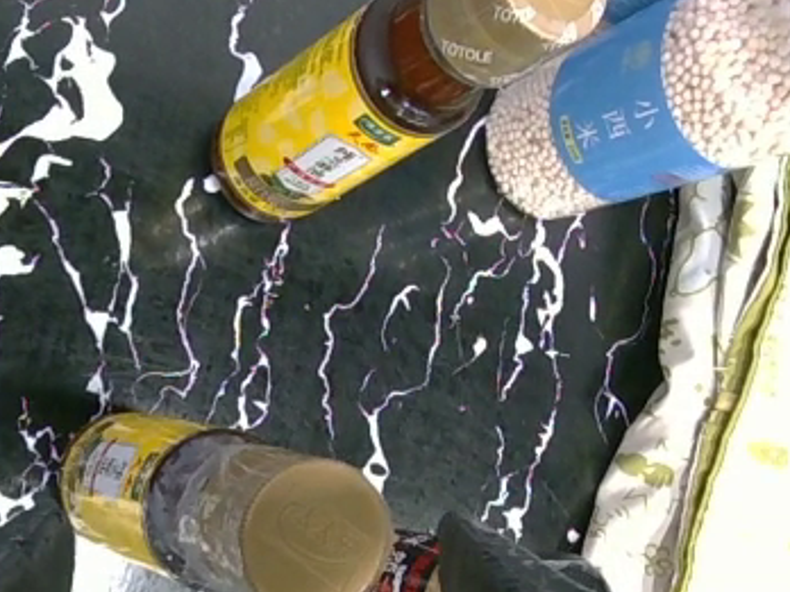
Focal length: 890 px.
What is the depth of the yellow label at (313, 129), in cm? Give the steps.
Actual size ≈ 3.8 cm
Edge pixels: (279, 72), (349, 188)
Size in the image = √((349 − 279)² + (188 − 72)²) = 135 px
Distance from the camera = focal length × actual size / size in the image = 890 × 3.8 / 135 = 25.1 cm
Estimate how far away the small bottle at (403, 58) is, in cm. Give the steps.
Actual size ≈ 3.6 cm
Edge pixels: (368, 6), (451, 130)
Size in the image = √((451 − 368)² + (130 − 6)²) = 149 px
Distance from the camera = focal length × actual size / size in the image = 890 × 3.6 / 149 = 21.5 cm
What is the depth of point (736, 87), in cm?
24.9
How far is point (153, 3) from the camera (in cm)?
29.7
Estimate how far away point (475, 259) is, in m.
0.348
